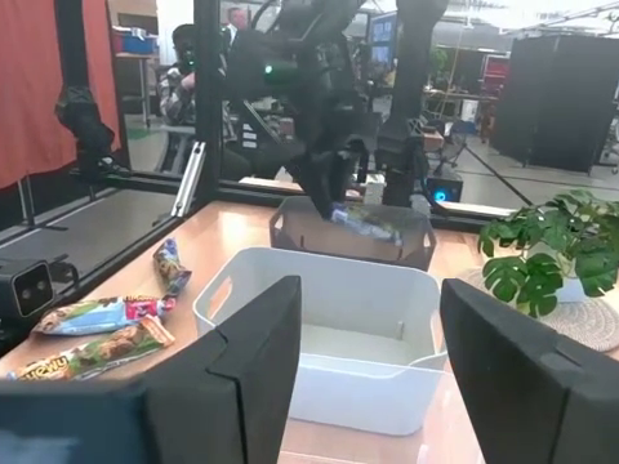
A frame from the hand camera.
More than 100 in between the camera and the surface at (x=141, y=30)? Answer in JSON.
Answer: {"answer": true}
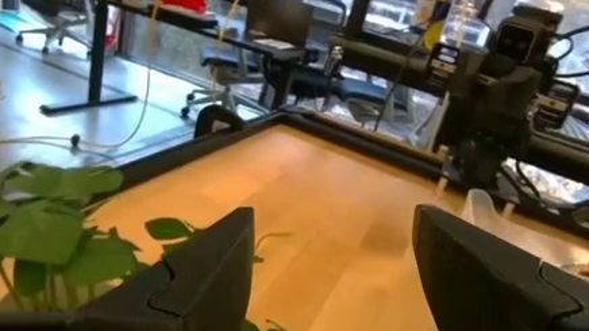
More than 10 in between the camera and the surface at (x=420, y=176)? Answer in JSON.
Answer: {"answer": true}
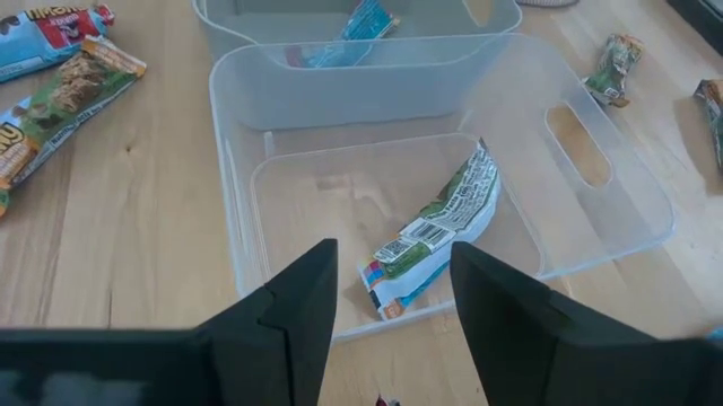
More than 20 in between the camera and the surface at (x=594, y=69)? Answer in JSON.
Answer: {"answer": false}
